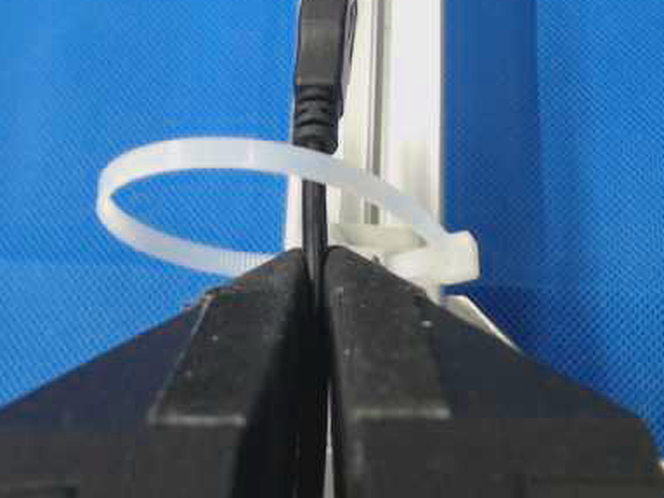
How much distance separates the camera from the spot at pixel (592, 104)?
approximately 249 millimeters

Depth to the spot at pixel (538, 49), please.
approximately 256 millimeters

Say which is nearer to the lens: the spot at pixel (510, 368) or the spot at pixel (607, 349).
the spot at pixel (510, 368)

Depth ordering question: the spot at pixel (635, 176) in front of the spot at pixel (442, 389) relative to the camera? True or false?
false

How much distance separates the camera from the spot at pixel (129, 412)?
approximately 84 millimeters

Distance from the spot at pixel (442, 389) to the spot at pixel (538, 49)?
approximately 179 millimeters

